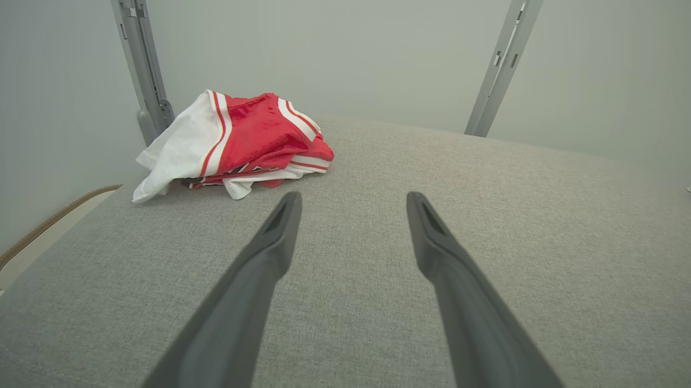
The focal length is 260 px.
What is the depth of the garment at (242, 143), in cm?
29.7
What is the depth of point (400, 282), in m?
0.220
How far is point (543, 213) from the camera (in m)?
0.305
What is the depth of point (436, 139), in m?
0.464
